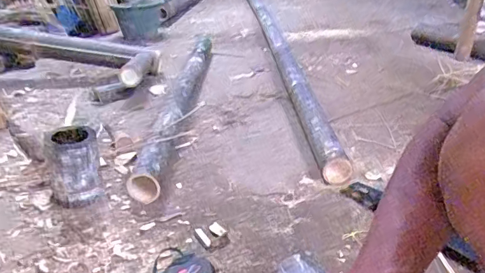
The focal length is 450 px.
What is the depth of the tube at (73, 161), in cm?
88.5
